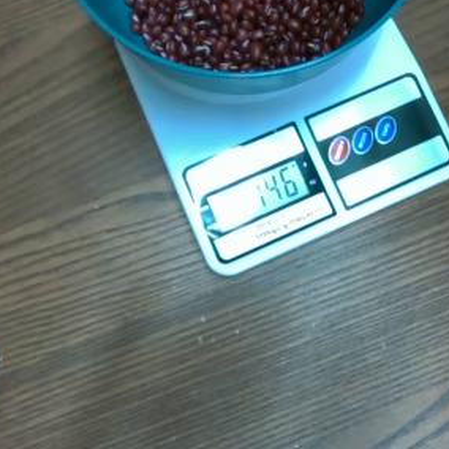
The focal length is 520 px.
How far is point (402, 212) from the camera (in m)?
0.29
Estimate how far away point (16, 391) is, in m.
0.27
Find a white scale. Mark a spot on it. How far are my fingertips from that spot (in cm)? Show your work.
Where the fingertips would meet: pixel (236, 348), depth: about 9.5 cm
White scale: pixel (293, 158), depth: about 28.1 cm
Forward = object depth - fingertip depth = 28.1 - 9.5 = 18.6 cm
Right of the fingertips: about 2.9 cm
Down from the fingertips: about -3.8 cm
Distance = sqrt(forward^2 + right^2 + down^2) = sqrt(18.6^2 + 2.9^2 + (-3.8)^2) = 19.2 cm
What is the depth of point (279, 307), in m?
0.28
